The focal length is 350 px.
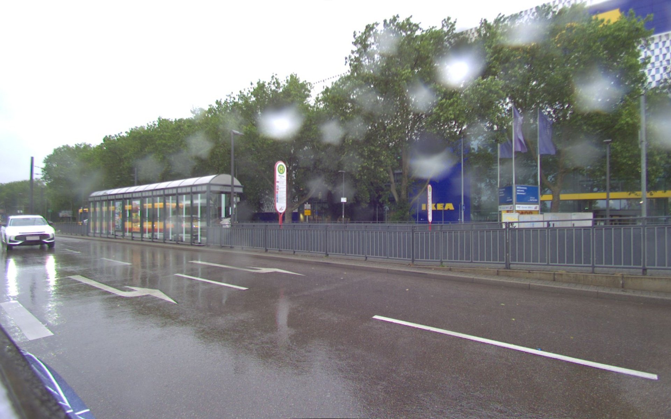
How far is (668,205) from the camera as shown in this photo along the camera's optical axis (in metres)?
41.9

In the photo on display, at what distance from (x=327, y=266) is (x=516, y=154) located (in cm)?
3151

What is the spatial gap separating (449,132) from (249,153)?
78.7 ft

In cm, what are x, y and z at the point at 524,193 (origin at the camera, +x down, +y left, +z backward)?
(-119, -1645, -2957)

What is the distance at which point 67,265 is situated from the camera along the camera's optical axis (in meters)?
11.3

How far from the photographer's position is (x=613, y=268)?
628 cm

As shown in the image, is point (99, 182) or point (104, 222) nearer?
point (104, 222)

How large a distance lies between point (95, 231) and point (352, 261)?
2307 cm

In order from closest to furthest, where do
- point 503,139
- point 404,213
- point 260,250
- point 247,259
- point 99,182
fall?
point 247,259, point 260,250, point 503,139, point 404,213, point 99,182

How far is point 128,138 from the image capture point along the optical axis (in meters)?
63.1

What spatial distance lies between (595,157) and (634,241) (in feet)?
97.0

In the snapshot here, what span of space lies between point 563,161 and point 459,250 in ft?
104

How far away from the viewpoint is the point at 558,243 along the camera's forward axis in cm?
661

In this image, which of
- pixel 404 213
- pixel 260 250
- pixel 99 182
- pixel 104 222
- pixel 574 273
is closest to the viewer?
pixel 574 273

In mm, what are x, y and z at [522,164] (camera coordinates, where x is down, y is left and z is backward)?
(-4530, -20521, -37106)

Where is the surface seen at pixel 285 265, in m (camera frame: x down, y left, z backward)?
(1.62, 1.30, -10.09)

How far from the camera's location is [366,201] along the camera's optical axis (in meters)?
49.8

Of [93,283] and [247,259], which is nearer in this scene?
[93,283]

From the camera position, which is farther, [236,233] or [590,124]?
[590,124]

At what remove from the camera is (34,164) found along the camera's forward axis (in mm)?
42130

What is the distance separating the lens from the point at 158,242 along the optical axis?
17.9 metres

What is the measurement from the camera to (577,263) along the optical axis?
6391 mm

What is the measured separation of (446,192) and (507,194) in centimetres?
2858
